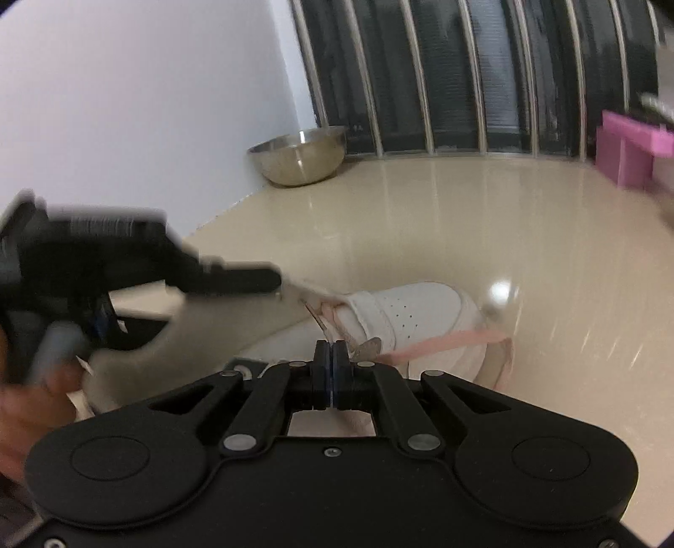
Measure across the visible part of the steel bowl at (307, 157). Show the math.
Physical size ≈ 19.9 cm
Edges: (257, 169), (345, 147)
Apparent size = √((345 − 257)² + (169 − 147)²) = 91 px
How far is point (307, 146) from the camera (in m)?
0.609
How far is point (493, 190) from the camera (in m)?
0.463
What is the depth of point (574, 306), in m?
0.215
